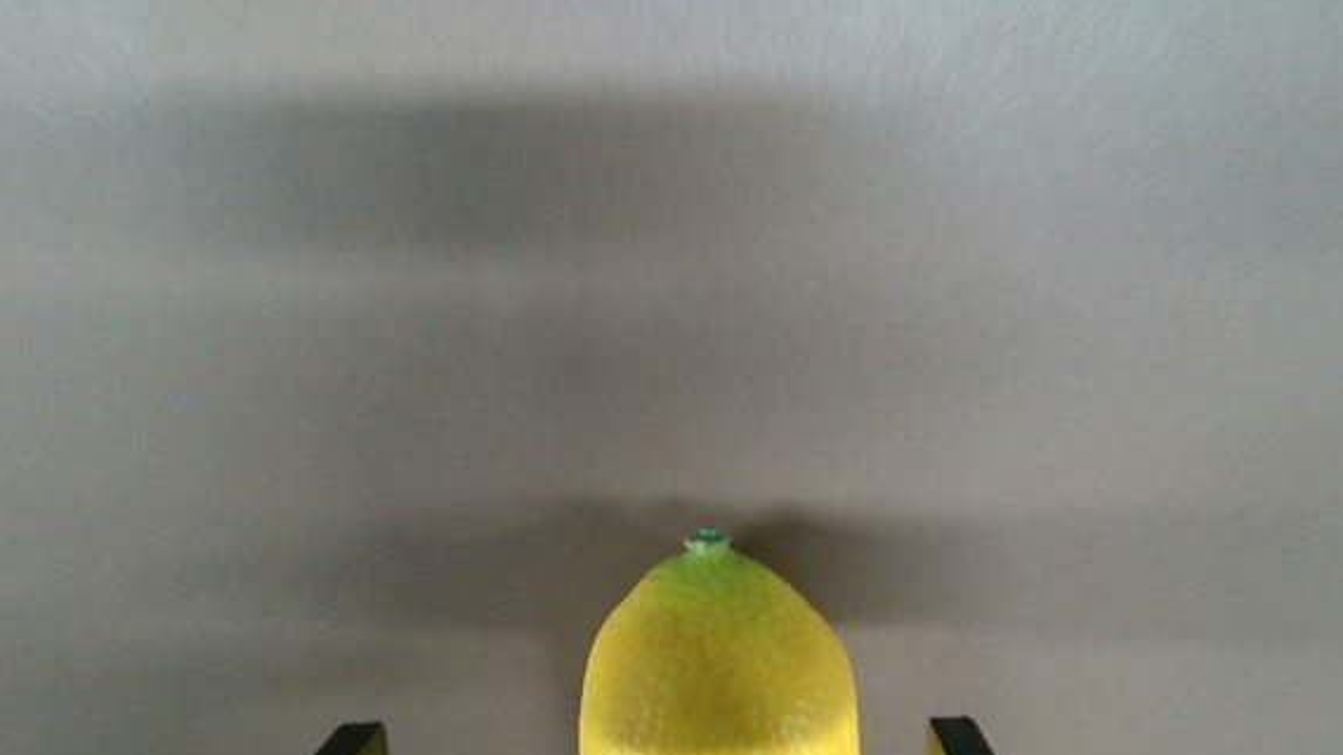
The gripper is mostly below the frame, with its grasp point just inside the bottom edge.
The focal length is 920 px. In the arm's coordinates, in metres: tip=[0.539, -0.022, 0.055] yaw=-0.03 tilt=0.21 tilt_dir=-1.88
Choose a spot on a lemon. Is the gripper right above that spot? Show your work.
Lemon: at (716, 751)
Spot straight below the gripper: (665, 699)
Offset right in the image ≈ 0.010 m
Offset up in the image ≈ -0.007 m
Image right, in the arm's axes = (cos(yaw), sin(yaw)) = (cos(-0.03), sin(-0.03)) = (1.000, -0.030)
Image up, in the arm's axes = (-sin(yaw), cos(yaw)) = (0.030, 1.000)
Move = offset right × image right + offset up × image up = 0.010 × (1.000, -0.030) + (-0.007) × (0.030, 1.000) = (0.010, -0.007) m
Target = tip + move = (0.539, -0.022) + (0.010, -0.007) = (0.549, -0.029) m
Distance to move = √(0.010² + (-0.007)²) = 0.012 m
Lined up (within 0.02 m)? 0.012 < 0.02, so yes
